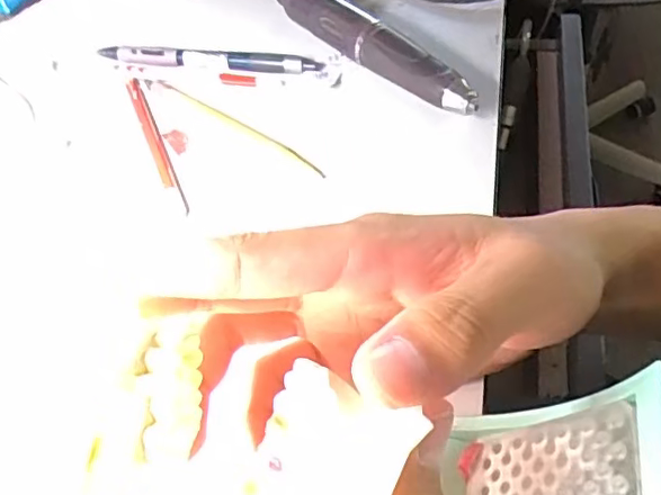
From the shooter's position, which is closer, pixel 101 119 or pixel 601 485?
pixel 601 485

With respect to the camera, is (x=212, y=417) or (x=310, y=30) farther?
(x=310, y=30)

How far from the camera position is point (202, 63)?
1.264ft

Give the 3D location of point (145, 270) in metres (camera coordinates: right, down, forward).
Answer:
(-0.091, 0.011, 0.312)

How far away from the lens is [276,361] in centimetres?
22.5

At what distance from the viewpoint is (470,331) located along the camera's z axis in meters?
0.15

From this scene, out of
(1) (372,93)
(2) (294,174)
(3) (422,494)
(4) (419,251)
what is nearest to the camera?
(3) (422,494)

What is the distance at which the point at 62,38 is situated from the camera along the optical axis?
422mm

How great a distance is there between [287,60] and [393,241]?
0.762 feet

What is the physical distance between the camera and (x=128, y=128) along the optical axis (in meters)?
0.36

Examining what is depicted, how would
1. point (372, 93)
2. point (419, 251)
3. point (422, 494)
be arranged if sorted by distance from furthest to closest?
1. point (372, 93)
2. point (419, 251)
3. point (422, 494)

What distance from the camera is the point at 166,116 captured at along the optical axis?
366 millimetres

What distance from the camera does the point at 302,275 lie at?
172 mm

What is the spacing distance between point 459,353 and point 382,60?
24.1cm

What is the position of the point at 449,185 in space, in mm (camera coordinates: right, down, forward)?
(65, -34, 347)

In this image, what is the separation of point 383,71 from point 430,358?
0.24 m

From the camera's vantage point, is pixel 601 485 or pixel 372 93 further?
pixel 372 93

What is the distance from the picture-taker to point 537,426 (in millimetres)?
197

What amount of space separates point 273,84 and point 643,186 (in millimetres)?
1248

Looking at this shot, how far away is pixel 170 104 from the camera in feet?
1.22

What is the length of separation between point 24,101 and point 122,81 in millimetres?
65

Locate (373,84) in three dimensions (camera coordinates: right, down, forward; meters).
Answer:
(0.024, -0.093, 0.364)
